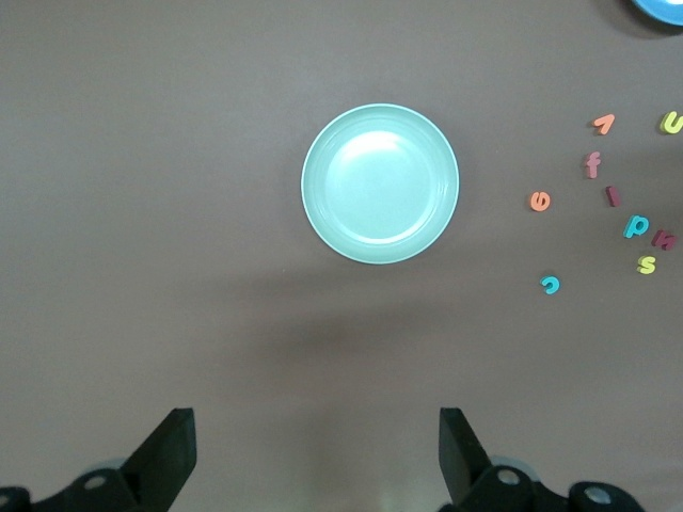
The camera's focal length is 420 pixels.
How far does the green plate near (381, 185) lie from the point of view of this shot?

Depth: 0.534 meters.

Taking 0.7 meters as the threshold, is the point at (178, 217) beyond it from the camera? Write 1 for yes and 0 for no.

0

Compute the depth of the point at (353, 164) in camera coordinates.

I'd say 0.528 meters.

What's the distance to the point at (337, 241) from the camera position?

Roughly 0.537 meters.

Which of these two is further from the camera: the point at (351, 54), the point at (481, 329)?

The point at (481, 329) is the more distant one.

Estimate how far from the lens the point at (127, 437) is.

It's about 0.606 meters away.

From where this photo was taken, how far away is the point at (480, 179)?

The point at (480, 179) sits about 0.541 meters away.

